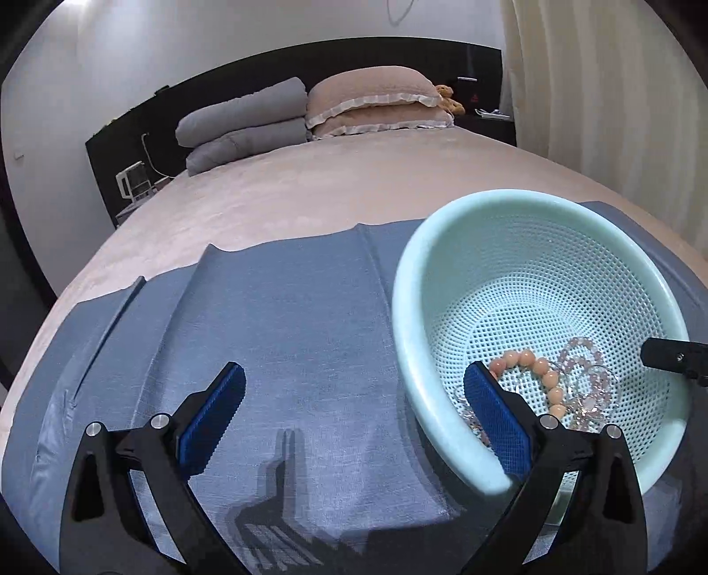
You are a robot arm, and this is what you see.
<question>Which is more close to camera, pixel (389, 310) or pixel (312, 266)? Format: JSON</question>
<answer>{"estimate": "pixel (389, 310)"}</answer>
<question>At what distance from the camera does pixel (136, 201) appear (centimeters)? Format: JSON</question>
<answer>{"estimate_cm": 117.2}</answer>
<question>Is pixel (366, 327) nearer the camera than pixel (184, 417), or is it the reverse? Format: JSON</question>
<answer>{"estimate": "pixel (184, 417)"}</answer>
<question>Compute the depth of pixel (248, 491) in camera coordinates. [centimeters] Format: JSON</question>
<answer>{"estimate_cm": 11.9}</answer>
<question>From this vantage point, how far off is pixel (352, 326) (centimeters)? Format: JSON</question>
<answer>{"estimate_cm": 21.3}</answer>
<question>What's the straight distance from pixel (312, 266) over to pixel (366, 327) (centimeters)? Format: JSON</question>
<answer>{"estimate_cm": 9.9}</answer>
